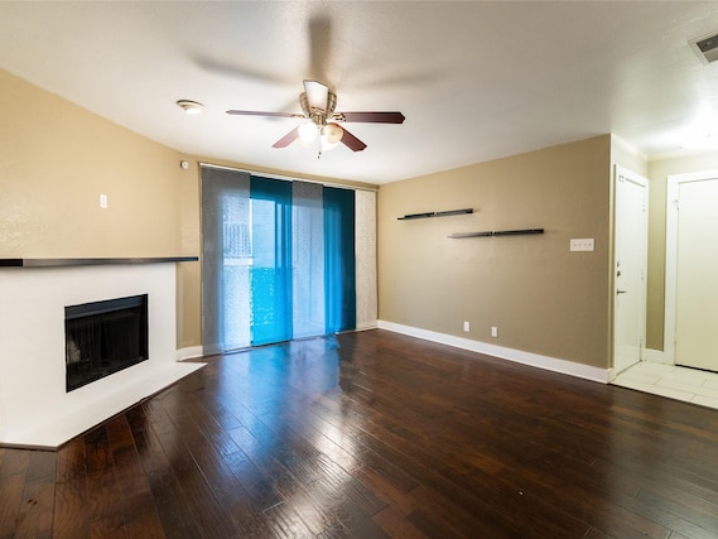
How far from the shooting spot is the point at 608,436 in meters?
2.35

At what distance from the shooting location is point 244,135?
3377 mm

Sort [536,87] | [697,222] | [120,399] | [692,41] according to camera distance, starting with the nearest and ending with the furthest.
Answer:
[692,41], [536,87], [120,399], [697,222]

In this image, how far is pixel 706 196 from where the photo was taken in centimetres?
368

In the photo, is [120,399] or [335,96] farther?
[120,399]

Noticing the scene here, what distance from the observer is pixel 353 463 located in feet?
6.72

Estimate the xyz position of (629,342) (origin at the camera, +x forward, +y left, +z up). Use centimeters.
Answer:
(374, -305, -83)

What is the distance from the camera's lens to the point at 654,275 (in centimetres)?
406

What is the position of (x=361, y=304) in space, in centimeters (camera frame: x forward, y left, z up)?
(579, -5, -62)

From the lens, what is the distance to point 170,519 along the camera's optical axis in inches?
63.6

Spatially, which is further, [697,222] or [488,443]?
[697,222]

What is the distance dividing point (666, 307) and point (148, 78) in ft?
18.6

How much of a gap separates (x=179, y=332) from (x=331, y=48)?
356cm

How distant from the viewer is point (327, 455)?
2148mm

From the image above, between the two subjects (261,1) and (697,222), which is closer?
(261,1)

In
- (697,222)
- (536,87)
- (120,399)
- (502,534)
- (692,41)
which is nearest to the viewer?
(502,534)

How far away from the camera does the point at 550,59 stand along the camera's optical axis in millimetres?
2046

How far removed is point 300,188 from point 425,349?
2.93m

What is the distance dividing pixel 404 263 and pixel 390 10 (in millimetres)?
4077

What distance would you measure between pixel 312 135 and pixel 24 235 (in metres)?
2.17

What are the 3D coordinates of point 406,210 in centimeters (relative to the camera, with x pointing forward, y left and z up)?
(541, -78, 96)

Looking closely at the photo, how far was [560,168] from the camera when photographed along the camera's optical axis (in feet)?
11.8

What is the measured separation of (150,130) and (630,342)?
18.5 ft
